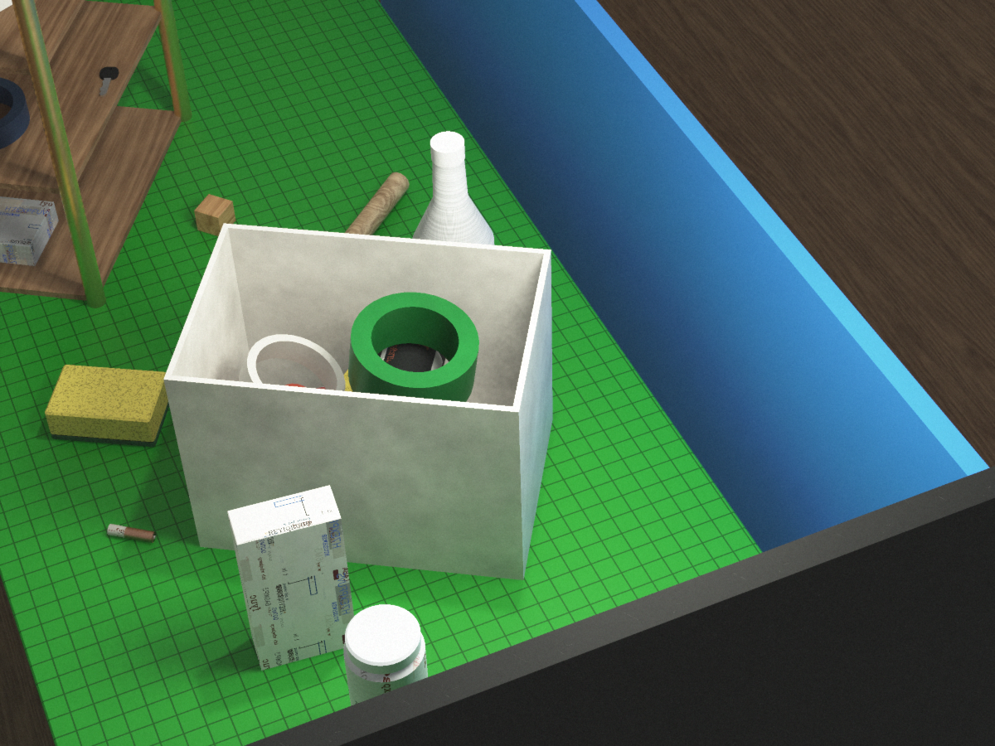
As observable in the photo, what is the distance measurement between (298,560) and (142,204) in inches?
26.34

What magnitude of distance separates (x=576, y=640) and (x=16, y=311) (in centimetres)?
113.4

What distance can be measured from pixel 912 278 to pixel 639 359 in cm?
116.7

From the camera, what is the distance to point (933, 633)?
3.709 feet

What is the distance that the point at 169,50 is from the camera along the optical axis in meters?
2.117

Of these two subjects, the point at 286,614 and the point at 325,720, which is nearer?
the point at 325,720

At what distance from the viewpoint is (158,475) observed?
1.804 m

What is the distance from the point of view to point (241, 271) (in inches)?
69.08

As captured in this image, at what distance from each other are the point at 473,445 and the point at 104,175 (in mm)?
730

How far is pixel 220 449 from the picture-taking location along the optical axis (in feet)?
5.373

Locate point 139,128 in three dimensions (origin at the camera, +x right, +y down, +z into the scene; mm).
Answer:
(-410, -281, 2170)

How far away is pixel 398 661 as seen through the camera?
1.461 metres

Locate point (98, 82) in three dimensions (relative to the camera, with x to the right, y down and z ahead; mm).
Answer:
(-420, -305, 1992)

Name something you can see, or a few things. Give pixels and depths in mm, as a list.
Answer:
- sponge (108, 405): 1818 mm

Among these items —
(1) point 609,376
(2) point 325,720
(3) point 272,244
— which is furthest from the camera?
(1) point 609,376

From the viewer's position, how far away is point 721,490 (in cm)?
197.3

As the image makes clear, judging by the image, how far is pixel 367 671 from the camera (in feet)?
4.817

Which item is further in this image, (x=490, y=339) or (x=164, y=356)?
(x=164, y=356)
